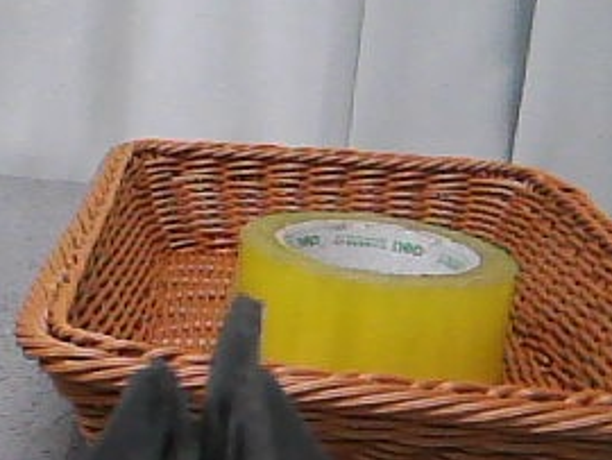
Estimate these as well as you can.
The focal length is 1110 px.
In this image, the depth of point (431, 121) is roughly 31.1 inches.
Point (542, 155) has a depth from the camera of 31.3 inches.
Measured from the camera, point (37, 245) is 24.8 inches away.
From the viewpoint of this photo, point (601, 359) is 18.0 inches away.
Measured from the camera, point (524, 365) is 19.4 inches away.
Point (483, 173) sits 24.5 inches from the camera.
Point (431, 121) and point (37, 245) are 11.9 inches apart.
